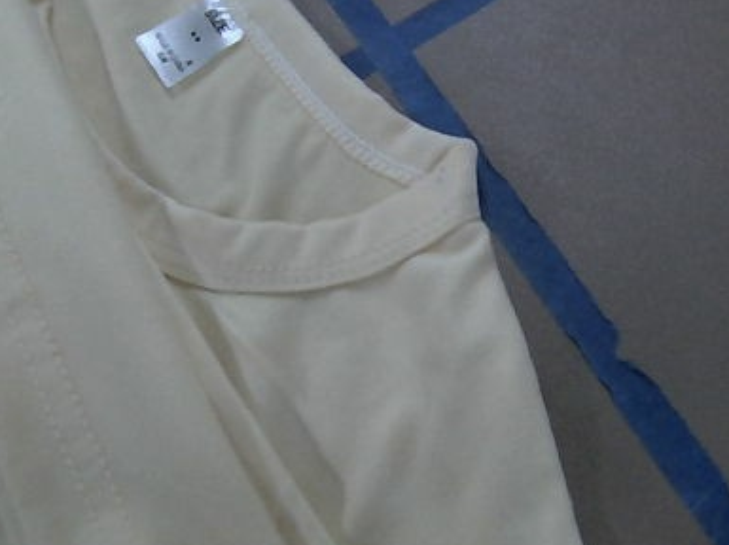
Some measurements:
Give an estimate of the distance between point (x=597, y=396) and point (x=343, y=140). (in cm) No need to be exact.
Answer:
Around 9 centimeters
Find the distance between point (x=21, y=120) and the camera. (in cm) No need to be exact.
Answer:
Around 23 centimeters
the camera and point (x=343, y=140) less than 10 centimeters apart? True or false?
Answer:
False
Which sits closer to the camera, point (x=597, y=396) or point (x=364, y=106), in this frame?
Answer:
Point (x=597, y=396)
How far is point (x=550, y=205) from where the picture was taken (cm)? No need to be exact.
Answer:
Around 20 centimeters
